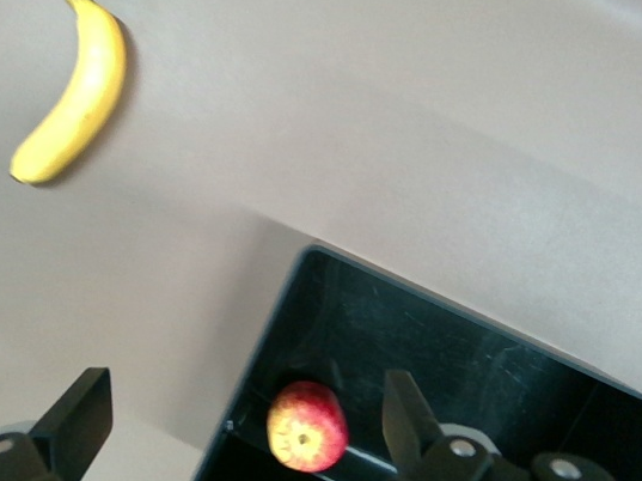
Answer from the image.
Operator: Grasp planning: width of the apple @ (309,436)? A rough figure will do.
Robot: 3in
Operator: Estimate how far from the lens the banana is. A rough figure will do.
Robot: 17in
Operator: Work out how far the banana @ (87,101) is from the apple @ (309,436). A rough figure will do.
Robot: 14in
